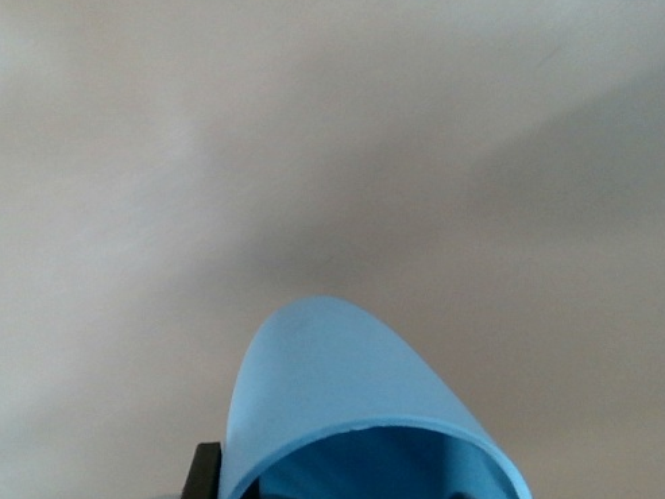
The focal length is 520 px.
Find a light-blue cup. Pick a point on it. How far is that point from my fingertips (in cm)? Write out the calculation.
Where the fingertips would meet: pixel (228, 468), depth ≈ 16.4 cm
Light-blue cup: pixel (344, 425), depth ≈ 11.3 cm
Forward = object depth - fingertip depth = 11.3 - 16.4 = -5.1 cm
Right of the fingertips ≈ 2.9 cm
Down from the fingertips ≈ -2.8 cm
Straight-line distance = sqrt(forward^2 + right^2 + down^2) = sqrt((-5.1)^2 + 2.9^2 + (-2.8)^2) = 6.5 cm
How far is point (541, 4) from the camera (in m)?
0.249
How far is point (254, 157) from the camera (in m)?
0.333
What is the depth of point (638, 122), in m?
0.255
